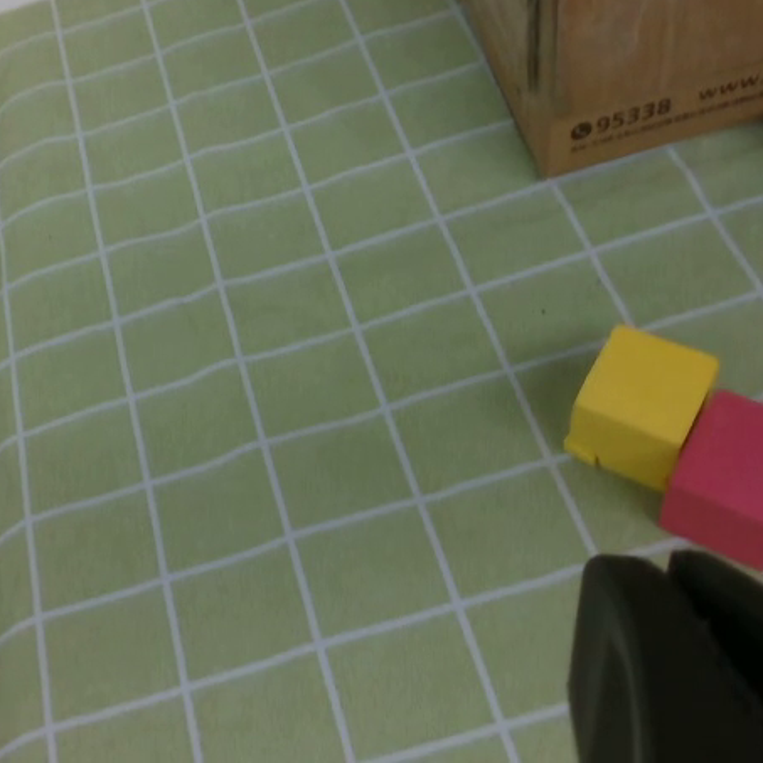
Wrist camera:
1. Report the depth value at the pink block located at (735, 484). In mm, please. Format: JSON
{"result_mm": 310}
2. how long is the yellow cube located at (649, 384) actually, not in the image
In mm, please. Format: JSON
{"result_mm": 48}
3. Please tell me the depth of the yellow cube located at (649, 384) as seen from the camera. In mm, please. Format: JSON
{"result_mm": 334}
